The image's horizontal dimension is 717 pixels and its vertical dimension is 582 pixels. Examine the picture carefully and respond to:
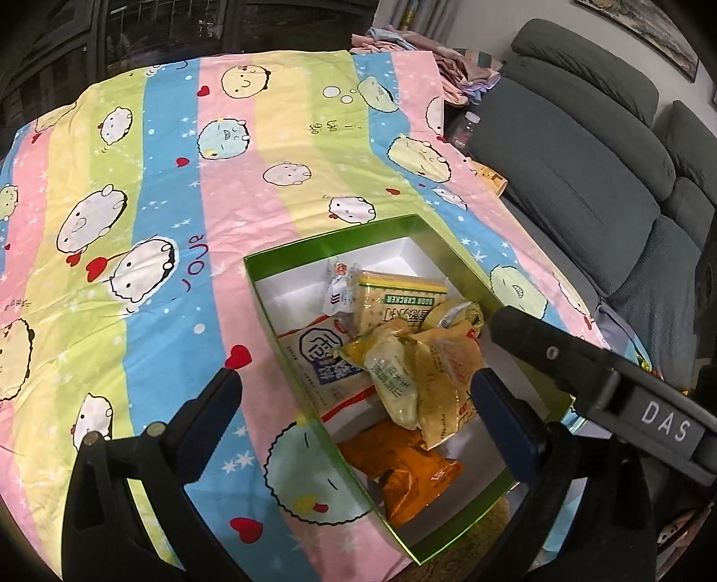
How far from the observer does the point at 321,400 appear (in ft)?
0.70

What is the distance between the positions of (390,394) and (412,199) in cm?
36.5

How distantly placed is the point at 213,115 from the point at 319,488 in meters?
0.61

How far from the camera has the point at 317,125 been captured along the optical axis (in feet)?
1.62

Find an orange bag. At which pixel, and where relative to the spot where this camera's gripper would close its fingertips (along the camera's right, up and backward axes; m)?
(403, 470), offset (0.030, -0.083, -0.022)

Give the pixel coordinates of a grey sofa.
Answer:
(583,148)

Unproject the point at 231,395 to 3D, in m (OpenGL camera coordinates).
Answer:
(-0.050, -0.041, -0.095)

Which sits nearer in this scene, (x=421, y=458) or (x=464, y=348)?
(x=421, y=458)

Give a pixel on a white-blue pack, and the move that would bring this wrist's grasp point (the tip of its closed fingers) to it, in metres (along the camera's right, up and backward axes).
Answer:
(321, 358), offset (-0.034, -0.024, -0.109)

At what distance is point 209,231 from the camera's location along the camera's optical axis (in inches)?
12.73

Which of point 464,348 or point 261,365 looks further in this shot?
point 261,365

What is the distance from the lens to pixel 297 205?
0.38 metres

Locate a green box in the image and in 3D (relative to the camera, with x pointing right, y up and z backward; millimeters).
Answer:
[287,258], at (-68, 33, -252)

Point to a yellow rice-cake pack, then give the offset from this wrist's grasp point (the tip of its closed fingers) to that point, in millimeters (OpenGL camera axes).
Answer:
[444,381], offset (59, -27, -48)

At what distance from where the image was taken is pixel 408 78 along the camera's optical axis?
1.745ft

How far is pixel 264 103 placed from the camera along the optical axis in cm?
44.1

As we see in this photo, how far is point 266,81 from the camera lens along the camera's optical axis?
427mm

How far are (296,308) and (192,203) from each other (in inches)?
10.01

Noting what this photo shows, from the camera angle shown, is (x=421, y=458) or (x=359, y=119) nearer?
(x=421, y=458)

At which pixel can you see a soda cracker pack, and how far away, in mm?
[399, 298], 255 mm

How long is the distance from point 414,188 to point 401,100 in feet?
0.93

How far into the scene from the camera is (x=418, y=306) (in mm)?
266

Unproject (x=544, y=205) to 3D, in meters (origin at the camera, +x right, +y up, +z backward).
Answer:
(0.465, 0.219, -0.550)
